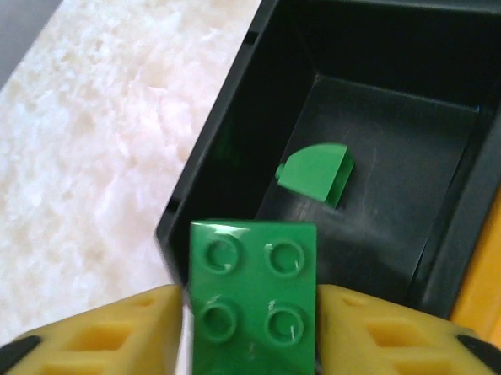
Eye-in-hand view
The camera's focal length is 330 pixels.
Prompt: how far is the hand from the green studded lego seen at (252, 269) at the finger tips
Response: about 1.8 centimetres

